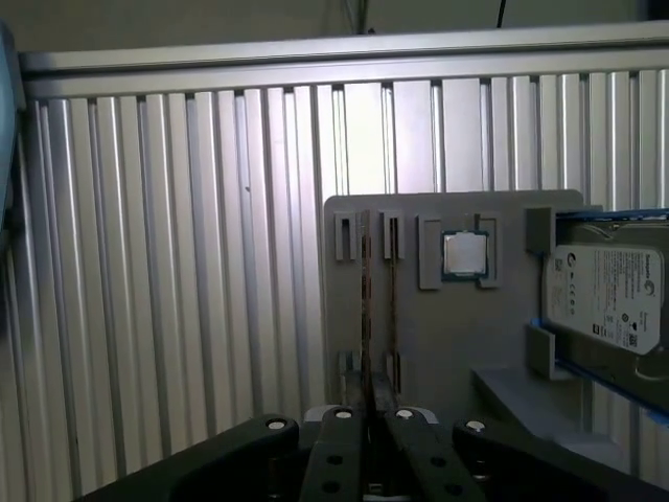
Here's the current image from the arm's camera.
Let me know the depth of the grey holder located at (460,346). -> around 33.1 centimeters
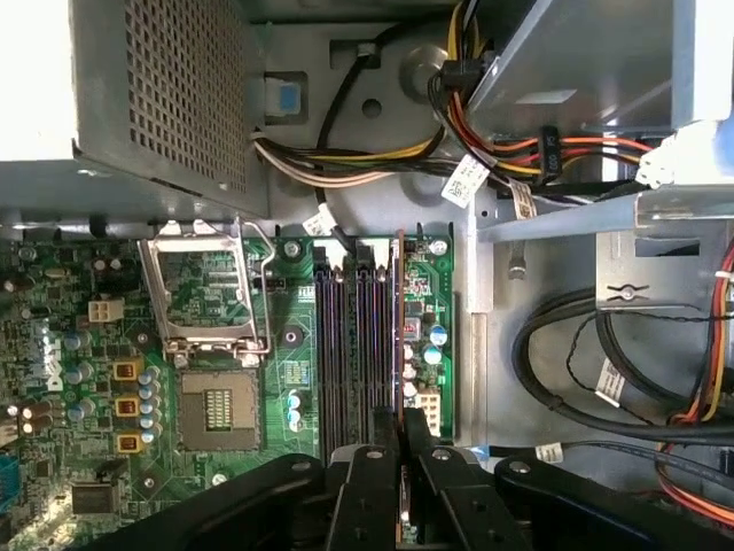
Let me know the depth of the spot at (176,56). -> around 12.3 centimeters
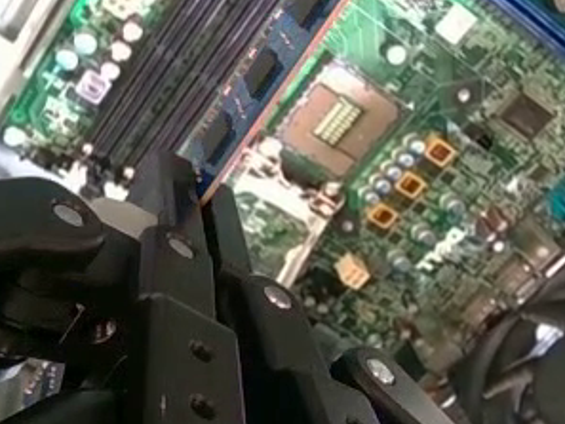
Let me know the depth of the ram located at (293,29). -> around 14.8 centimeters
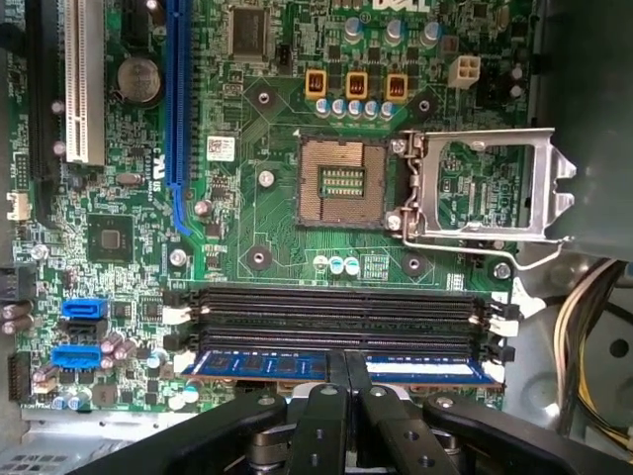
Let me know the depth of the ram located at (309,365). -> around 18.0 centimeters
